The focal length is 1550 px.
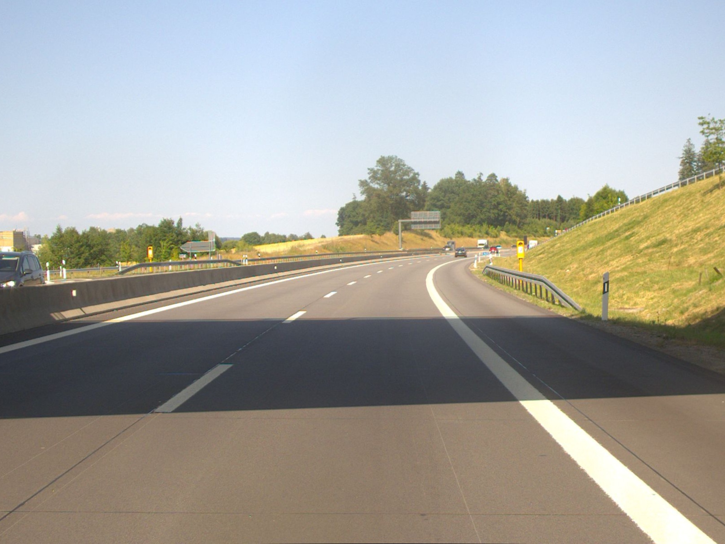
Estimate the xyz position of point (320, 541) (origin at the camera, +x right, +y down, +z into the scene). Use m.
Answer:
(-0.22, 1.40, 8.14)

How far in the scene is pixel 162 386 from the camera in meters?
17.1

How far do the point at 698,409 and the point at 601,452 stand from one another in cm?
361

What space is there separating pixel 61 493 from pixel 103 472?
0.96 m

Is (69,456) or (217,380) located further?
(217,380)

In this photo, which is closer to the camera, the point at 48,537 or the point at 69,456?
the point at 48,537

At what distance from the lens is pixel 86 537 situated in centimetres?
817

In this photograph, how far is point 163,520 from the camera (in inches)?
344

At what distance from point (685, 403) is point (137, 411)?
18.2ft

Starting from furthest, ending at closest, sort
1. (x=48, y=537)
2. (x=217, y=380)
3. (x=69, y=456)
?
(x=217, y=380)
(x=69, y=456)
(x=48, y=537)

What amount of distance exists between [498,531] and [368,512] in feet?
2.65

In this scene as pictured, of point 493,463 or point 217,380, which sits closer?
point 493,463

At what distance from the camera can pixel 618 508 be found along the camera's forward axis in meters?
9.27

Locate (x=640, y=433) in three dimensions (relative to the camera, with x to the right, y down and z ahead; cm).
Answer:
(235, 136, 1313)

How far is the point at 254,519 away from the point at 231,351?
14.3m

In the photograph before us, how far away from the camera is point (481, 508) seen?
9.21 metres

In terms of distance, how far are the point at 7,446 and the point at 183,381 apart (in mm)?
5909

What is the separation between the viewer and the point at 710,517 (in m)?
8.97

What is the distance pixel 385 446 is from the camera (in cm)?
1210

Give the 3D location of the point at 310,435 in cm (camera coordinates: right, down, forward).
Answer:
(-43, 135, 1285)

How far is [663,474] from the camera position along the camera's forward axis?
34.8ft

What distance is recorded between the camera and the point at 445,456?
11562 mm

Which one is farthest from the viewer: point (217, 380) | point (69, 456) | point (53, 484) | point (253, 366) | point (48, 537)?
point (253, 366)
